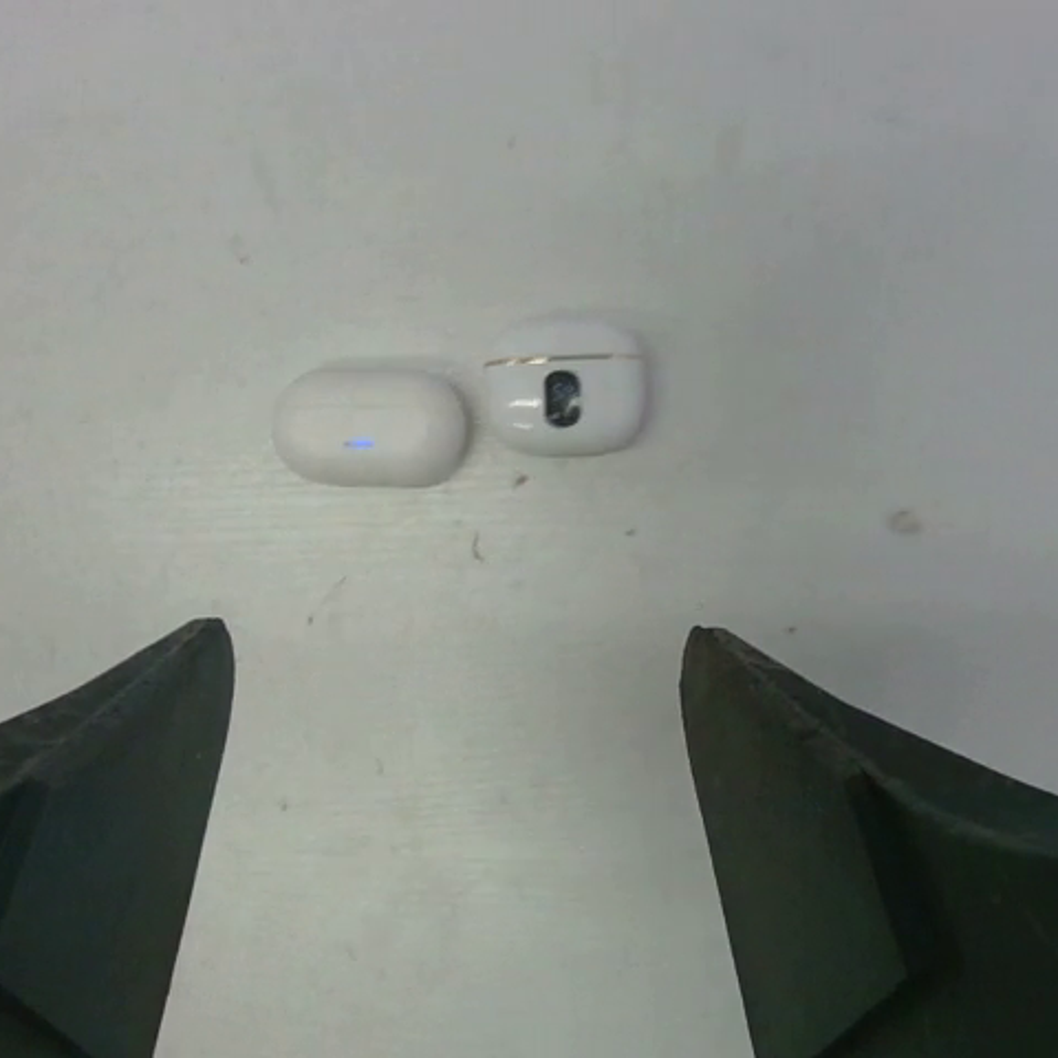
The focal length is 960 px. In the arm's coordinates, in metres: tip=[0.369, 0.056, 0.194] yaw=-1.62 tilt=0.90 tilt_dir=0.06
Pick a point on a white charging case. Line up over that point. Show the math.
White charging case: at (366, 419)
Spot straight below the gripper: (532, 591)
Offset right in the picture ≈ -0.058 m
Offset up in the picture ≈ 0.061 m
Picture right, in the arm's axes = (cos(yaw), sin(yaw)) = (cos(-1.62), sin(-1.62)) = (-0.049, -0.999)
Picture up, in the arm's axes = (-sin(yaw), cos(yaw)) = (0.999, -0.049)
Move = offset right · picture right + offset up · picture up = -0.058 · (-0.049, -0.999) + 0.061 · (0.999, -0.049) = (0.064, 0.055) m
New position = tip + move = (0.369, 0.056) + (0.064, 0.055) = (0.433, 0.111) m
Distance to move = √(0.064² + 0.055²) = 0.084 m
Lined up before the move (within 0.02 m)? 0.084 ≥ 0.02, so no
